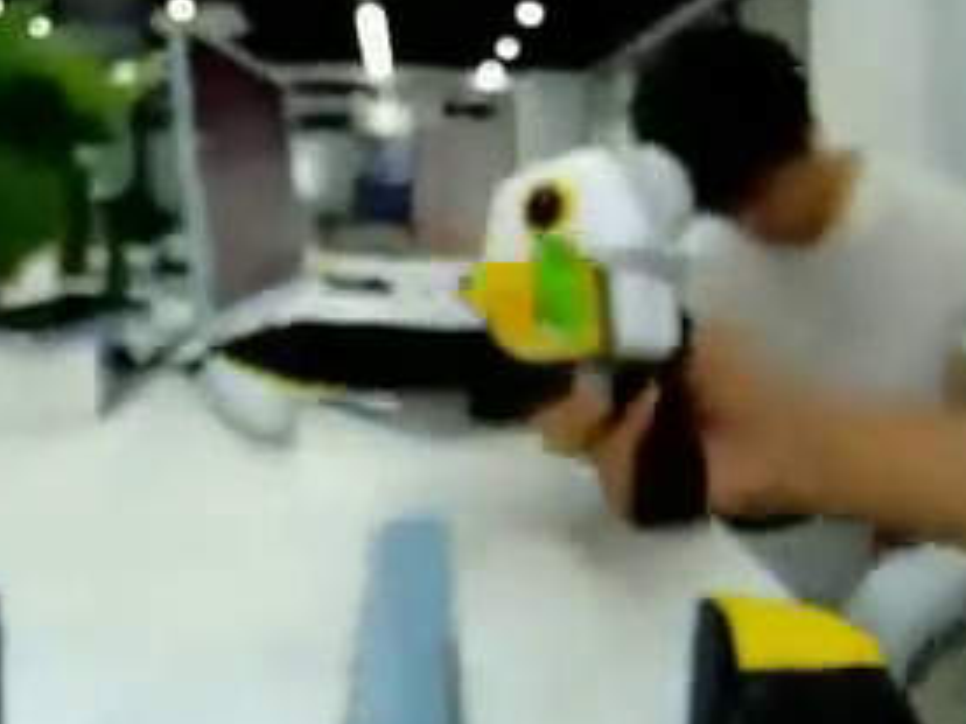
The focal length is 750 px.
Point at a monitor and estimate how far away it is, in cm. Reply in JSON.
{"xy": [246, 218], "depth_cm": 59.8}
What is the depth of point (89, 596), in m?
0.227
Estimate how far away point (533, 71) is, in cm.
620.4
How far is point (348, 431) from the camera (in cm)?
44.8
